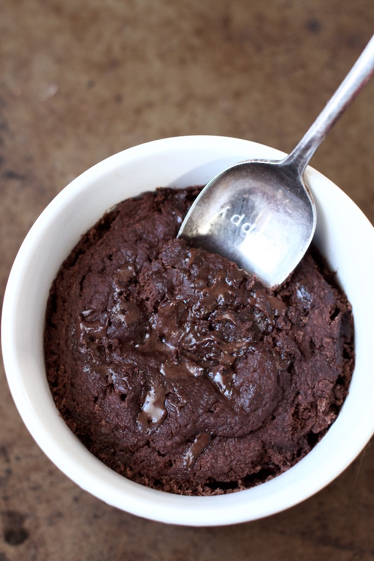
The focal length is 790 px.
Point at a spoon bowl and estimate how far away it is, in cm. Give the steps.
Location: (254, 218)
Endpoints: (190, 209), (315, 227)
Size in the image = √((315 − 190)² + (227 − 209)²) = 126 px
True size ≈ 3.1 cm
Distance from the camera = focal length × true size / size in the image = 790 × 3.1 / 126 = 19.4 cm
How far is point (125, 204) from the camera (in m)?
0.198
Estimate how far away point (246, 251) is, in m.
0.195
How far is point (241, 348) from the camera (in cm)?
18.6
